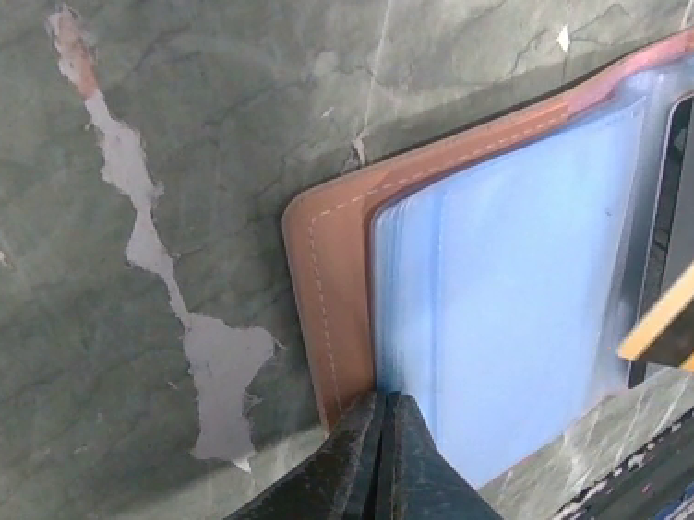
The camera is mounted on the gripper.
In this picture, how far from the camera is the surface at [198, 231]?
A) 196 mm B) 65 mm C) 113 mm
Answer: C
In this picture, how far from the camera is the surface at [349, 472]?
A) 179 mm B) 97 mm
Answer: B
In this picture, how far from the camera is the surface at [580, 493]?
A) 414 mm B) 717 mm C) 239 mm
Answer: C
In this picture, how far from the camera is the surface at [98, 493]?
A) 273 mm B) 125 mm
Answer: B
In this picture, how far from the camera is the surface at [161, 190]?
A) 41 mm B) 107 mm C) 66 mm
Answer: B
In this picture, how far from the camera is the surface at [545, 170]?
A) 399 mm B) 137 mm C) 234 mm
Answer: B
